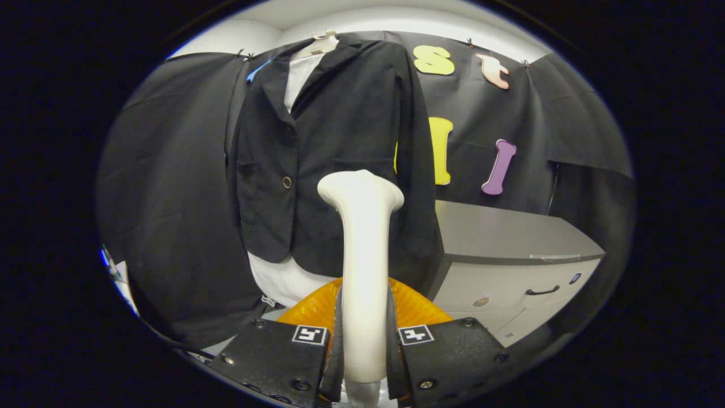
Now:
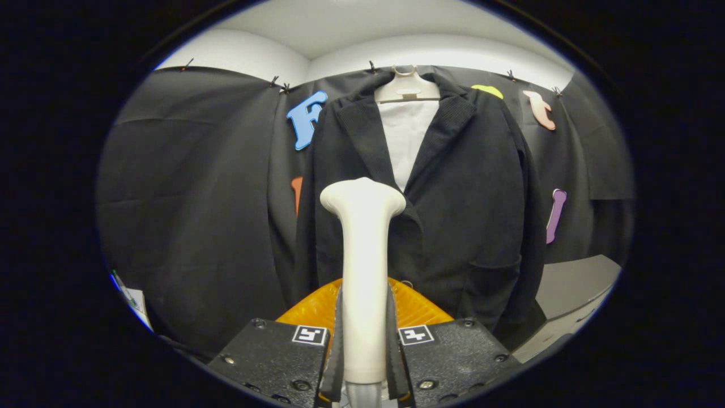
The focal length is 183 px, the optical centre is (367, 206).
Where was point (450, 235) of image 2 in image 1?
[314, 139]
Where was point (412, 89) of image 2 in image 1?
[320, 47]
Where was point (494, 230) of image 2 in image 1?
[354, 134]
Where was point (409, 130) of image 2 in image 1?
[304, 74]
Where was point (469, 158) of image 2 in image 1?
[339, 85]
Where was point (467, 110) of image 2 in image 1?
[348, 54]
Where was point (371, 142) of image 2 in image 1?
[273, 86]
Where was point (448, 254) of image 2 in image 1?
[312, 154]
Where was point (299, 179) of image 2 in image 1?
hidden
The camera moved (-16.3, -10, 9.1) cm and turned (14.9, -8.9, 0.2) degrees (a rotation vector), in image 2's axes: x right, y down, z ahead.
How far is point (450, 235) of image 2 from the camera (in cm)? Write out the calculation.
Same point in image 1: (314, 139)
Lens distortion: too large to triangulate
Estimated depth ≈ 23.8 cm
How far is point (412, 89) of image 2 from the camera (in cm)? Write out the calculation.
Same point in image 1: (320, 47)
Lens distortion: too large to triangulate
Estimated depth ≈ 28.9 cm
